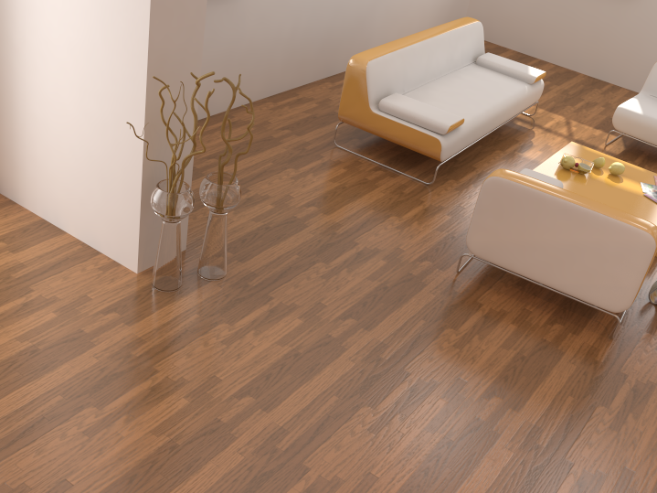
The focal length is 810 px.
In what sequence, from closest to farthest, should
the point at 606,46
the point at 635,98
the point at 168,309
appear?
1. the point at 168,309
2. the point at 635,98
3. the point at 606,46

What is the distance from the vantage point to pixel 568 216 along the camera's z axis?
404cm

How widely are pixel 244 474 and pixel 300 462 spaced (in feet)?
0.75

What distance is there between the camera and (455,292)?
4.37 metres

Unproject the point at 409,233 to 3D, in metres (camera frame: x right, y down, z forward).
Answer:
(0.49, -0.08, 4.85)

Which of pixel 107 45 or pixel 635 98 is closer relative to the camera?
pixel 107 45

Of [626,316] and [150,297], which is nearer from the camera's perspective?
[150,297]

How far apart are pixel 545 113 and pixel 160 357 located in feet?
15.6

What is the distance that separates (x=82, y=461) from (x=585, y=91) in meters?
6.42

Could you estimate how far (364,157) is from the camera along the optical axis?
18.6 feet

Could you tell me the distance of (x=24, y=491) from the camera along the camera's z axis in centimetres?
279

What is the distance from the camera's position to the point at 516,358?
3.95 m

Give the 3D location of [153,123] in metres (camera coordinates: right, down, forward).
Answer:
(-0.79, -0.55, 3.66)

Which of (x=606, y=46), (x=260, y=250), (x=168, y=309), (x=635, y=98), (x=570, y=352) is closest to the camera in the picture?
(x=168, y=309)

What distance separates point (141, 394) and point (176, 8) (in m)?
1.64

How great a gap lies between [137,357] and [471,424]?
1472 millimetres

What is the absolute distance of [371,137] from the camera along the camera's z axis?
601 centimetres

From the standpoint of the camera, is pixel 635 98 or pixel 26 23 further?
pixel 635 98

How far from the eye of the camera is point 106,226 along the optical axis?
159 inches

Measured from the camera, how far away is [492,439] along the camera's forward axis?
3417 millimetres

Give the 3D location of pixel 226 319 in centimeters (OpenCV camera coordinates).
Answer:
(-48, 35, 382)

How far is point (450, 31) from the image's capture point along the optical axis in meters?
6.41

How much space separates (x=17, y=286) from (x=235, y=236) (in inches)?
47.1
